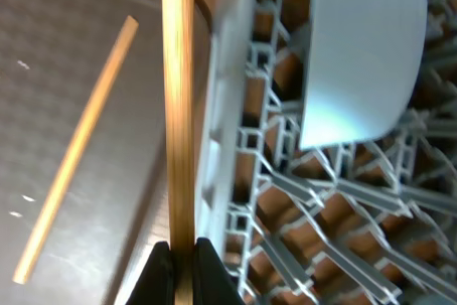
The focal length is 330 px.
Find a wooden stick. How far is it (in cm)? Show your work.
Location: (128, 32)
Edges: (18, 282), (132, 18)
Apparent span = √((132 − 18)² + (282 − 18)²) = 288 px
Actual span ≈ 24.5 cm
Distance from the camera = focal length × actual span / apparent span = 330 × 24.5 / 288 = 28.1 cm
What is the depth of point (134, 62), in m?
0.269
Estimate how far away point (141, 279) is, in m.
0.069
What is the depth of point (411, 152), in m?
0.262
